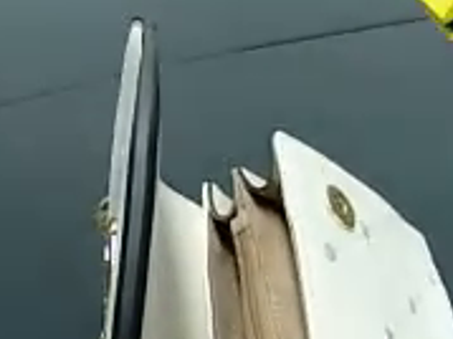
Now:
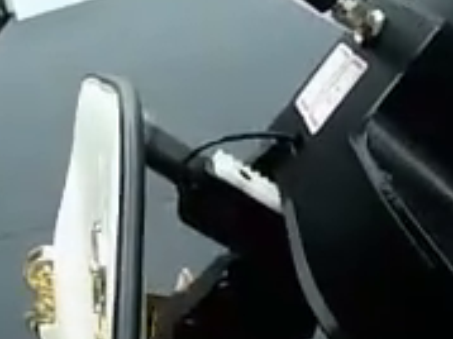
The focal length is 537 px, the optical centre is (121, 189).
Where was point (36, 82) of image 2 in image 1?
out of view
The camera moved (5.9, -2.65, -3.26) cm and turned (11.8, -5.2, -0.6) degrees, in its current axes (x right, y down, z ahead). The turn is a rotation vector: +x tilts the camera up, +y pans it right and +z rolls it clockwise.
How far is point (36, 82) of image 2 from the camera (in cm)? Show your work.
Match in image 1: out of view, so can't triangulate
Estimated depth: about 95.3 cm
